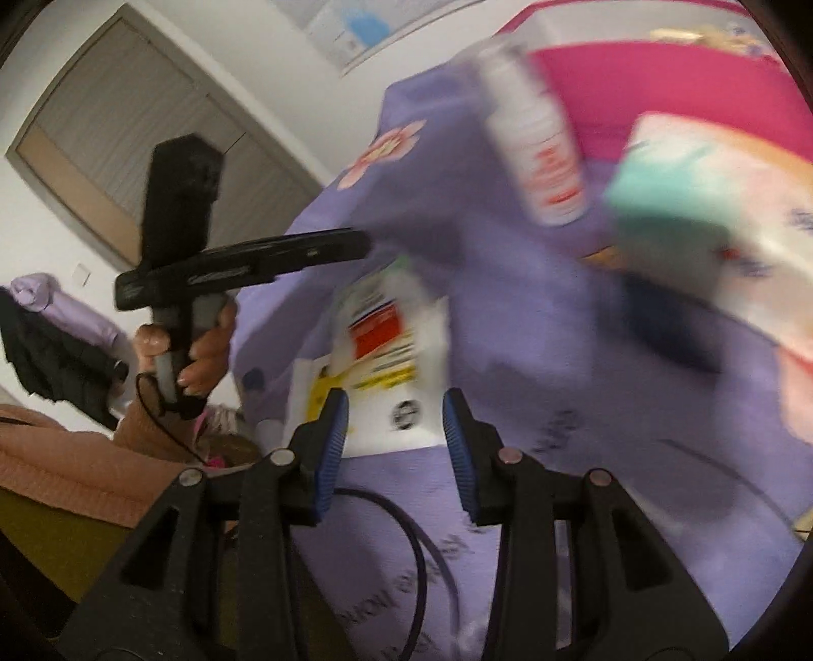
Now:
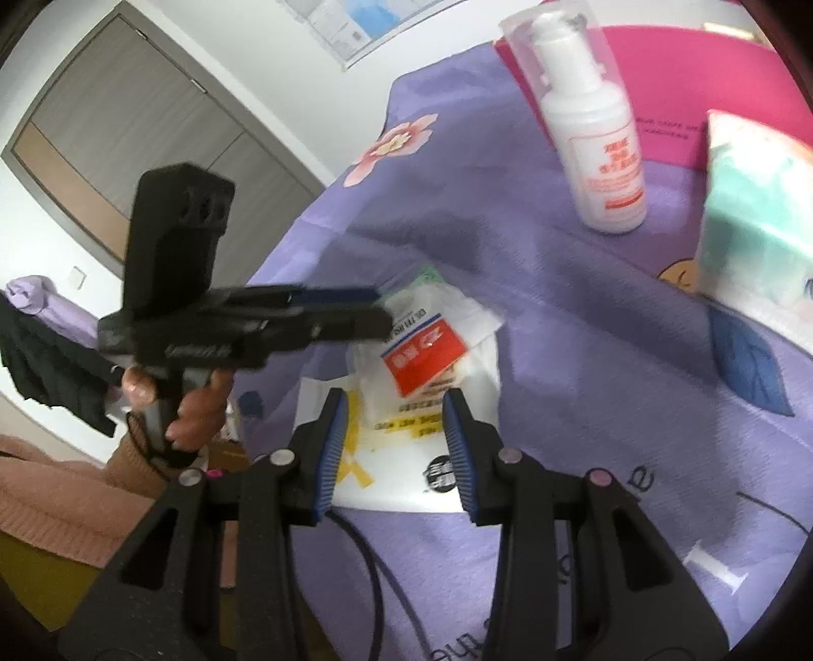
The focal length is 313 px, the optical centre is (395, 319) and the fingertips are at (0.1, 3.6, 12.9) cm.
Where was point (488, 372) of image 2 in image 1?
[442, 347]
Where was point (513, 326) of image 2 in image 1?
[463, 305]
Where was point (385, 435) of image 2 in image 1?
[359, 391]
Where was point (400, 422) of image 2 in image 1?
[371, 381]
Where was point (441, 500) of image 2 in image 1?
[402, 438]
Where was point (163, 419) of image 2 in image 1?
[175, 368]
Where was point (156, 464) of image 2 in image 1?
[166, 423]
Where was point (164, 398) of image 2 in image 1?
[174, 350]
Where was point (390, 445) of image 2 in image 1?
[363, 399]
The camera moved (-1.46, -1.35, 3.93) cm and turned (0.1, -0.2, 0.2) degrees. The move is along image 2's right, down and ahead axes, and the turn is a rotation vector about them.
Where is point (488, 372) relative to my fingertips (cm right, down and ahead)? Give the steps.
In image 1: (442, 347)
Lens distortion: too large to triangulate
Estimated depth: about 13.2 cm
Right of the camera: about 4.1 cm
Down from the camera: about 2.3 cm
From the fingertips = (right, down, depth) - fingertips = (4.1, 2.3, 13.2) - (0.1, 3.6, 12.9) = (4.0, -1.3, 0.3) cm
Would the fingertips close on that exact spot? maybe
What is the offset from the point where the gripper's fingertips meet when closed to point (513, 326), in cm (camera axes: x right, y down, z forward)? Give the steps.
In image 1: (463, 305)
Lens distortion: too large to triangulate
Estimated depth: about 14.4 cm
Right of the camera: about 5.7 cm
Down from the camera: about 0.3 cm
From the fingertips = (right, down, depth) - fingertips = (5.7, 0.3, 14.4) - (0.1, 3.6, 12.9) = (5.6, -3.3, 1.5) cm
Would the fingertips close on that exact spot? no
